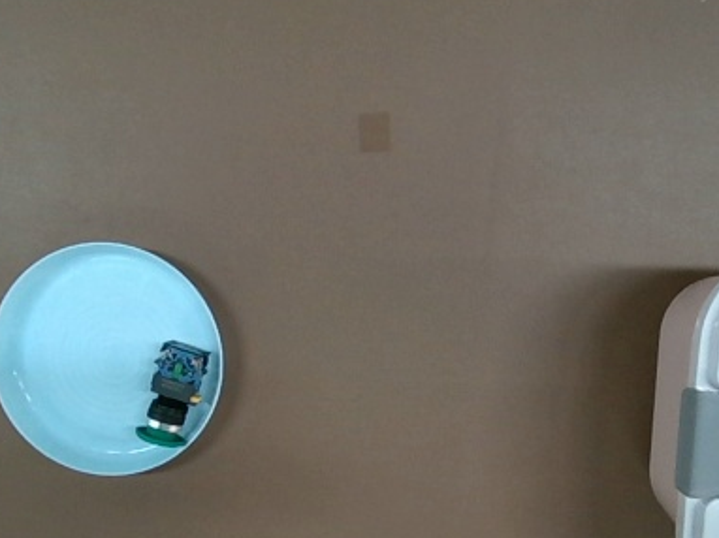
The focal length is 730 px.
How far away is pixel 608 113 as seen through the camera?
22.37 inches

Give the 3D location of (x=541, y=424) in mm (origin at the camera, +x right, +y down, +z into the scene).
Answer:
(146, 125, 573)

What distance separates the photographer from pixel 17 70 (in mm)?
587

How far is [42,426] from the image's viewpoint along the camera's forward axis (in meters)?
0.585

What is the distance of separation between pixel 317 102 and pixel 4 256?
27.9 centimetres

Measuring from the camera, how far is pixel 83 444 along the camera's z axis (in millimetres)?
586

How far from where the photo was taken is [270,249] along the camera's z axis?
0.581m

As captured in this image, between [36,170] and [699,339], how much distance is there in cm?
49.8

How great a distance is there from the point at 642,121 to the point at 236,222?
32.3 centimetres

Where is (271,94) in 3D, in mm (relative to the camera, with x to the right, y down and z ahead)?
(-67, -133, 579)

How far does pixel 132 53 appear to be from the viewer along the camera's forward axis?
0.583 m

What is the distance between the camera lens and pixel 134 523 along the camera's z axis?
1.932ft

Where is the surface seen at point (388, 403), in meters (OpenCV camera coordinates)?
(0.023, 0.108, 0.579)

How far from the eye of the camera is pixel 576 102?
569mm

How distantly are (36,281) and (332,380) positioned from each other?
24.6cm

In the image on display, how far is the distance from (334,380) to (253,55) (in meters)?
0.260

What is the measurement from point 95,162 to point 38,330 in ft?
0.465

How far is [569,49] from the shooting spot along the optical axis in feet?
1.866
